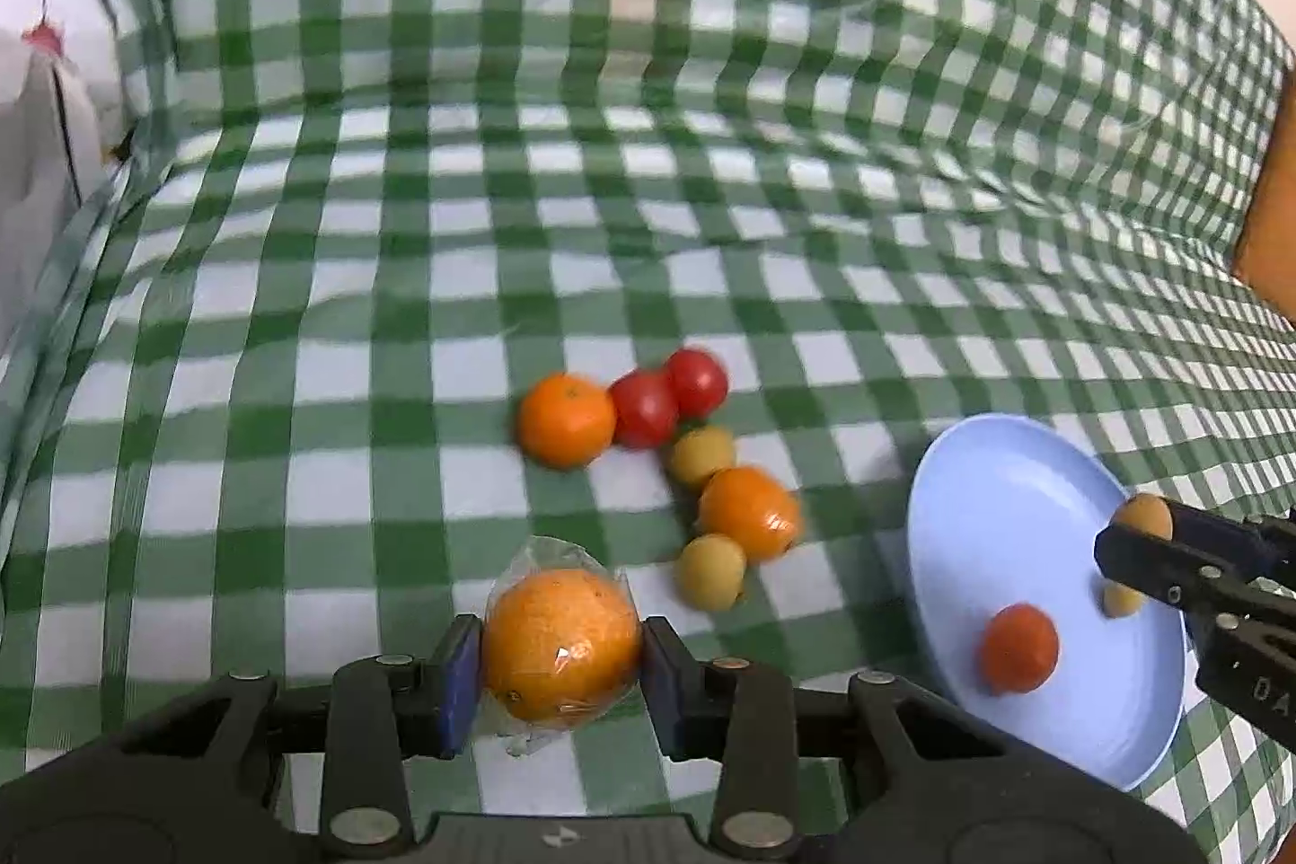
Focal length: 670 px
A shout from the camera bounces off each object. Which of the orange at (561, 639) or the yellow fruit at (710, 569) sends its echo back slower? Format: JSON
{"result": "the yellow fruit"}
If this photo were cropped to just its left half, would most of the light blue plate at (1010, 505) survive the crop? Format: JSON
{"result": "no"}
